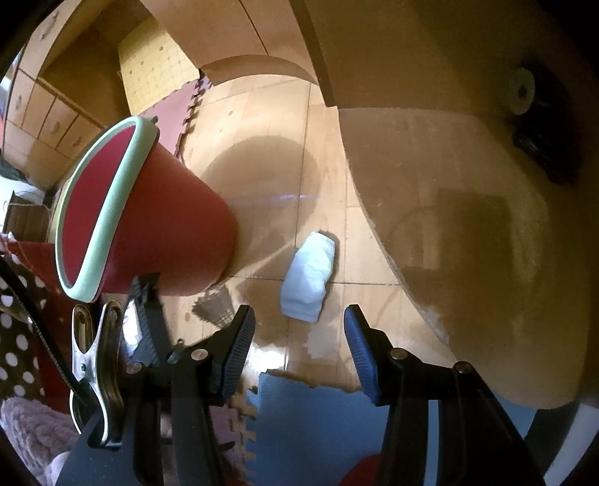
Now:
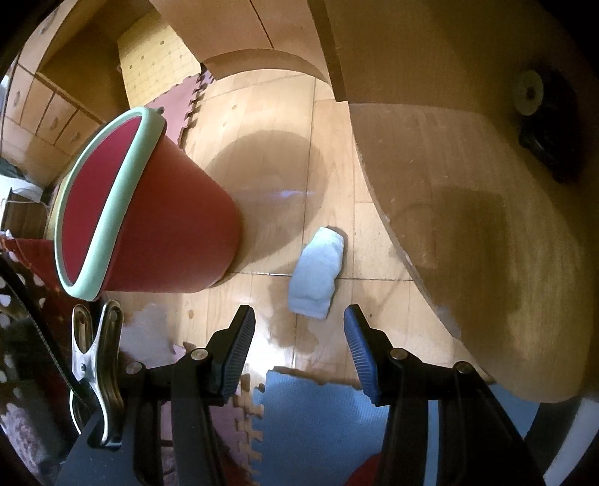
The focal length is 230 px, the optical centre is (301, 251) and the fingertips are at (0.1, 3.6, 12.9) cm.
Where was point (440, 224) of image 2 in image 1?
[429, 227]
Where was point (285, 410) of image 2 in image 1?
[277, 412]
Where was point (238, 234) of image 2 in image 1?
[233, 238]
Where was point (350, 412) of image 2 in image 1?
[342, 414]
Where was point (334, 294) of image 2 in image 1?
[325, 298]
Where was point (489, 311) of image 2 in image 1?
[478, 315]
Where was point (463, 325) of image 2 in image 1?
[451, 329]
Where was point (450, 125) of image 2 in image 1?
[440, 127]
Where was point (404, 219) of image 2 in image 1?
[391, 223]
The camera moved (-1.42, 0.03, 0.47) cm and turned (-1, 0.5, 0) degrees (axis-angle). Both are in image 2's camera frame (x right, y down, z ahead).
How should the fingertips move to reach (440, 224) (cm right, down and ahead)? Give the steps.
Match in image 1: (429, 227)
Lens distortion: too large to triangulate
Estimated depth ≈ 18.7 cm
Right of the camera ≈ 13.2 cm
Down from the camera ≈ -2.6 cm
From the fingertips = (right, down, depth) − fingertips = (13.2, -2.6, 18.7) − (0.1, 3.6, 12.9) = (13.1, -6.2, 5.8) cm
Would the fingertips close on that exact spot? no
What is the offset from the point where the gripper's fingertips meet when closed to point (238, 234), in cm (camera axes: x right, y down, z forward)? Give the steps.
Match in image 1: (233, 238)
Lens distortion: small
With the camera's turn undone = (233, 238) rotated by (1, -0.5, 0) degrees = (231, 234)
Disparity in x = 231 − 238 = -7 px, too small to triangulate
Estimated depth ≈ 36.5 cm
Right of the camera ≈ -10.2 cm
Down from the camera ≈ -2.8 cm
From the fingertips = (right, down, depth) − fingertips = (-10.2, -2.8, 36.5) − (0.1, 3.6, 12.9) = (-10.3, -6.4, 23.6) cm
Would the fingertips close on that exact spot? no
